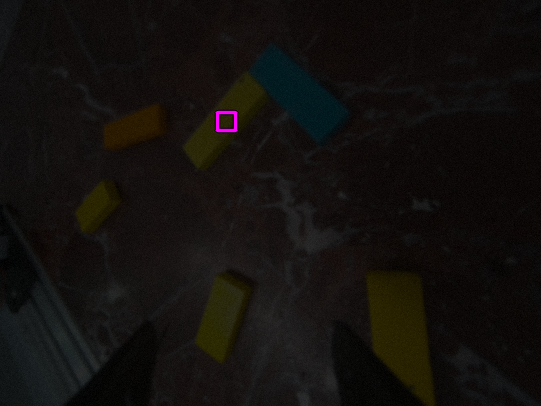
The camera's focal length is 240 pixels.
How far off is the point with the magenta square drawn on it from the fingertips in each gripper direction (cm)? left: 1.6 centimeters, up: 4.7 centimeters, forward: 15.8 centimeters
